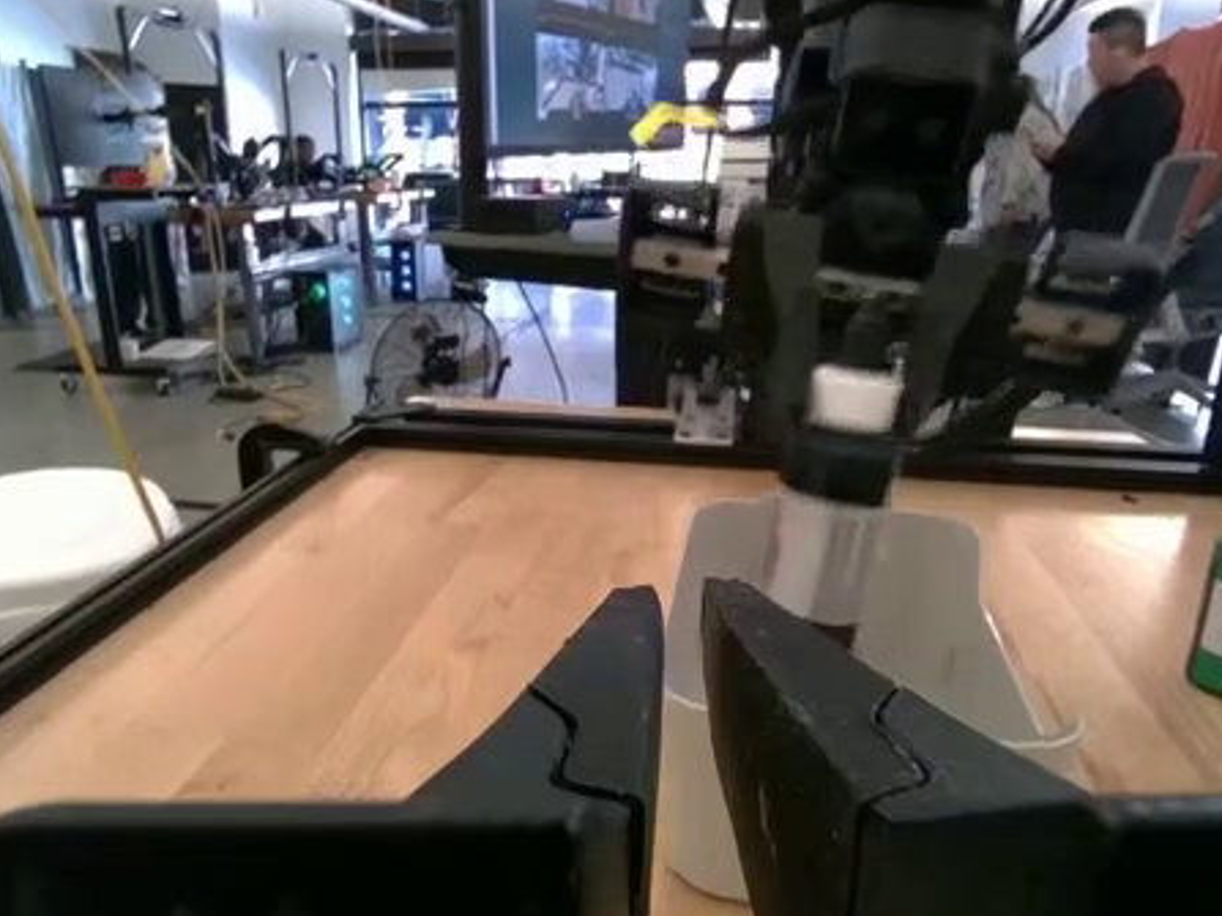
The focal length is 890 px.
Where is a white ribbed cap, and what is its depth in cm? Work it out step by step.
Position in the image: (854, 395)
Opposite edges: (813, 394), (896, 406)
Apparent span = √((896 - 813)² + (406 - 394)²) = 84 px
Actual span ≈ 2.4 cm
Depth = focal length · actual span / apparent span = 890 · 2.4 / 84 = 25.4 cm
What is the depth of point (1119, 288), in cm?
28.2
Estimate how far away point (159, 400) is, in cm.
397.7
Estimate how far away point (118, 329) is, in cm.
416.3
